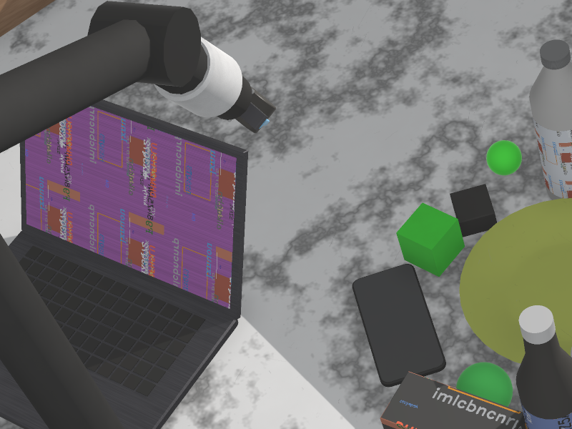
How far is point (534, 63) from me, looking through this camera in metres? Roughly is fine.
1.9 m.
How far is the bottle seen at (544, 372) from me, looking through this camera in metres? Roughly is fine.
1.5 m.
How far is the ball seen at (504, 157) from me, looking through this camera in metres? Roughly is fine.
1.8 m.
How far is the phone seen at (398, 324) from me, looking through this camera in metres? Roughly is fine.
1.7 m.
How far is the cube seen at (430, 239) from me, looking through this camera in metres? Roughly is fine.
1.8 m.
